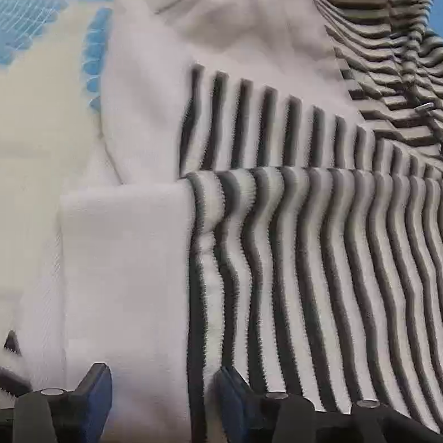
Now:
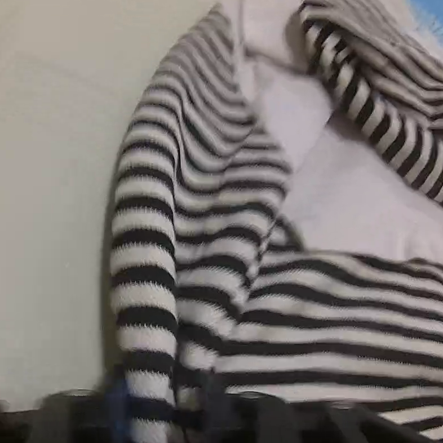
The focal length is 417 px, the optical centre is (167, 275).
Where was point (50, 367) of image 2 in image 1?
out of view
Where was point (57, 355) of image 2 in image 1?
out of view
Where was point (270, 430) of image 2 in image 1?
on the gripper
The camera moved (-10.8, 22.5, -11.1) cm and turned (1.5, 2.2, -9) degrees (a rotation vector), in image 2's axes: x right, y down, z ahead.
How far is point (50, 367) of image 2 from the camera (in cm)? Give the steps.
In image 1: out of view, so can't triangulate
Depth ~ 17.4 cm
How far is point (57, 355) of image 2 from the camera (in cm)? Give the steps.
In image 1: out of view, so can't triangulate
Depth ~ 17.6 cm
